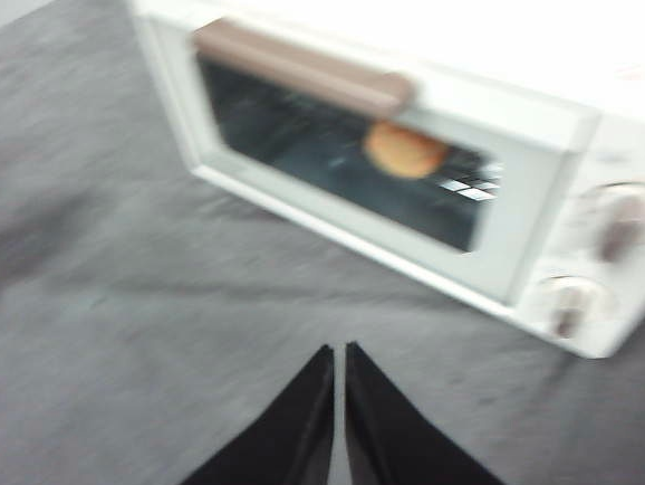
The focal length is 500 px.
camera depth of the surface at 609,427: 12.5in.
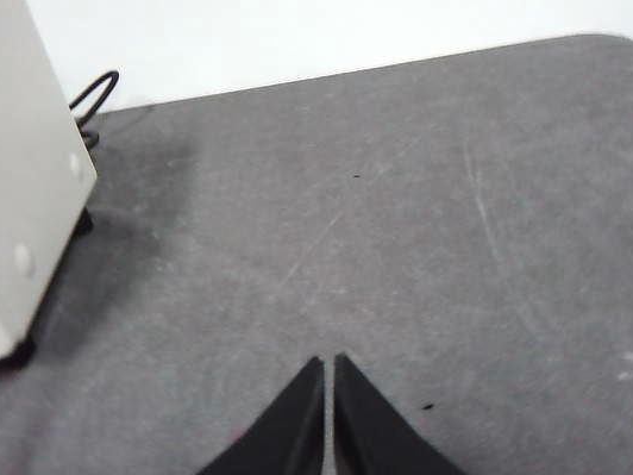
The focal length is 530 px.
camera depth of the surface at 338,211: 16.1in.
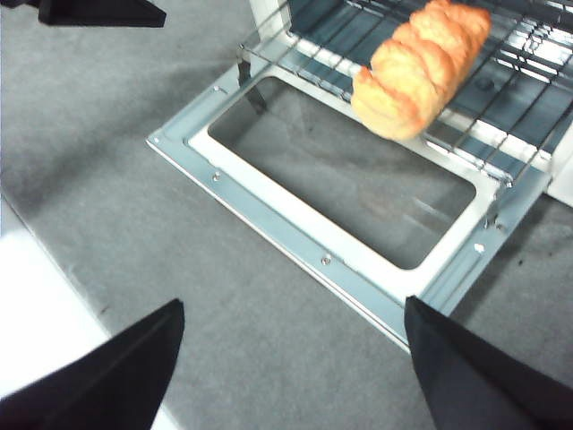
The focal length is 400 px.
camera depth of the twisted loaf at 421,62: 9.9in.
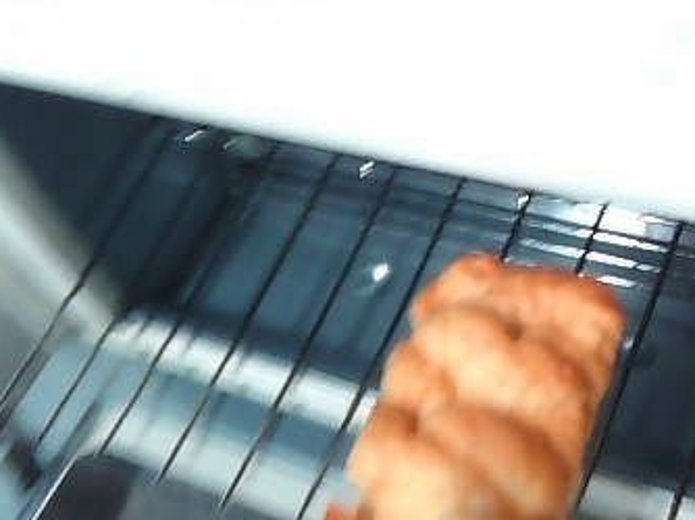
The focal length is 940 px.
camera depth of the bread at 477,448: 8.3in.
